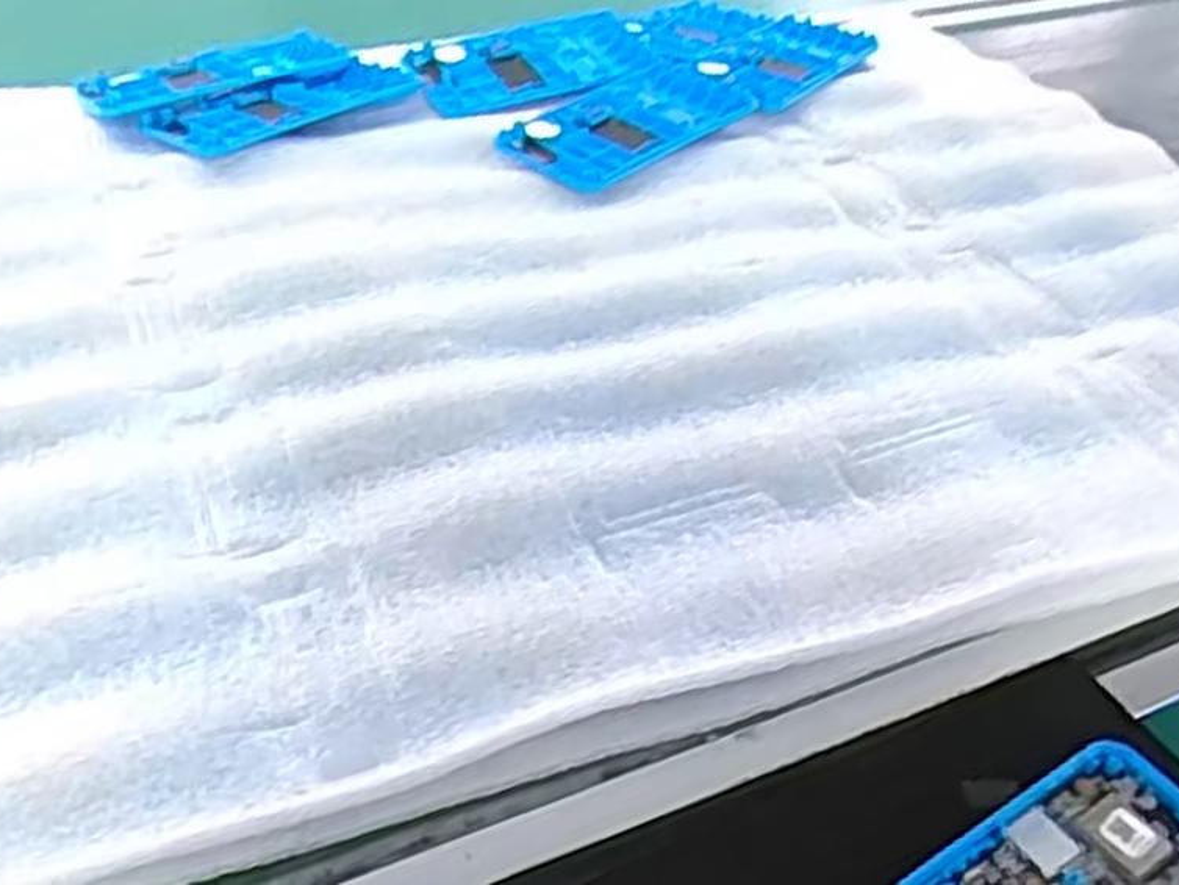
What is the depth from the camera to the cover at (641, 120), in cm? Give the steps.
Edge pixels: (530, 169), (732, 81)
Real size across the line of sight ≈ 10.0 cm
Size in pixels = √((732 − 530)² + (169 − 81)²) = 220 px
Focal length ≈ 1200 px
Depth = focal length × real size / size in pixels = 1200 × 10.0 / 220 = 54.5 cm
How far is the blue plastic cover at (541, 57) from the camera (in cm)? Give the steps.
Edge pixels: (424, 93), (645, 49)
Real size across the line of sight ≈ 11.2 cm
Size in pixels = √((645 − 424)² + (93 − 49)²) = 225 px
Depth = focal length × real size / size in pixels = 1200 × 11.2 / 225 = 59.7 cm
